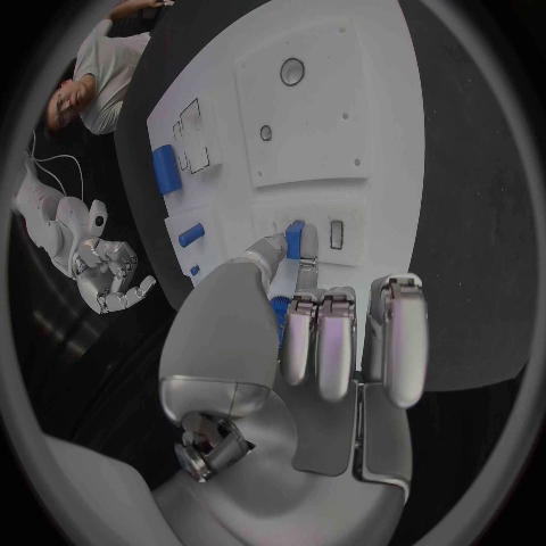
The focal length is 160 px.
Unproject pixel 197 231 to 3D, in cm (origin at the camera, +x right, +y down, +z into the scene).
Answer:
(-11.2, -4.9, 20.3)

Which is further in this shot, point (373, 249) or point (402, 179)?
point (373, 249)

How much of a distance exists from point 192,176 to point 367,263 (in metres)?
0.245

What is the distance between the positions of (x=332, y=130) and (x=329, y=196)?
0.048 m

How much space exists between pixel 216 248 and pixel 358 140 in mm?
204

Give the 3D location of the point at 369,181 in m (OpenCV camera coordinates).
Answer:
(0.080, -0.063, 0.109)

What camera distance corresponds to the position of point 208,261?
0.791ft

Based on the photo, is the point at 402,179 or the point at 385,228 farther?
the point at 385,228

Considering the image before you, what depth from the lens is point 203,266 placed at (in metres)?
0.257

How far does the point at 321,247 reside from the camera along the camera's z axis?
0.498ft

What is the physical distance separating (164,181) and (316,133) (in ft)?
0.719

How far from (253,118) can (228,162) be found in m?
0.055

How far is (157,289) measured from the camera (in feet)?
3.537

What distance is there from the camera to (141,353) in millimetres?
858

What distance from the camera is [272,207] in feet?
0.512

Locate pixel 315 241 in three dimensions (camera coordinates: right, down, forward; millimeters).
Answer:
(37, -24, 141)

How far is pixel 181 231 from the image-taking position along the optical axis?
0.241 meters

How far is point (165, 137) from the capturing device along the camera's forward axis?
0.178m

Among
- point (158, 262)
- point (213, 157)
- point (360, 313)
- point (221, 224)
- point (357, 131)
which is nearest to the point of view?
point (357, 131)

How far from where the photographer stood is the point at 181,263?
0.952ft

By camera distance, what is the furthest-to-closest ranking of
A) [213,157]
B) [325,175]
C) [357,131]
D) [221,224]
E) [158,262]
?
[158,262] → [221,224] → [213,157] → [325,175] → [357,131]

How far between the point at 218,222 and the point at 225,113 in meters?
0.116

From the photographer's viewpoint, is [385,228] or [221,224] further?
[221,224]
